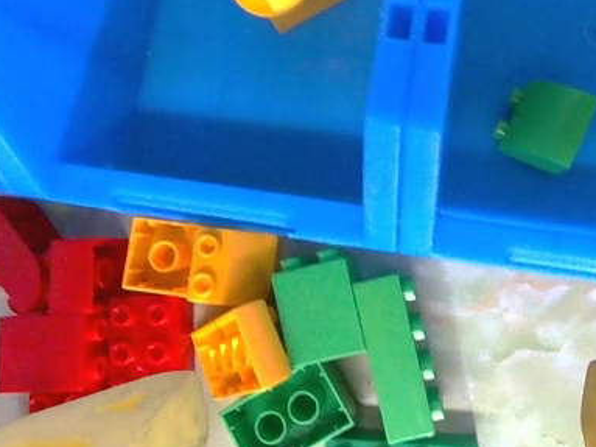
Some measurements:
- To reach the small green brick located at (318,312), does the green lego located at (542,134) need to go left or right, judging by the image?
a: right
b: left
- b
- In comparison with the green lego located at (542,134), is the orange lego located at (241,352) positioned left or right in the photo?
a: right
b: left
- b
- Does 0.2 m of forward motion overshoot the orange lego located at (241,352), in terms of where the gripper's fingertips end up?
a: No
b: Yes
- b
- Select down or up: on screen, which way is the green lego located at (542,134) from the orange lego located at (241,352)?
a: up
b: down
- a
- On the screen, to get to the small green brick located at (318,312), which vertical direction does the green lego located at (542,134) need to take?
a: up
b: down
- b
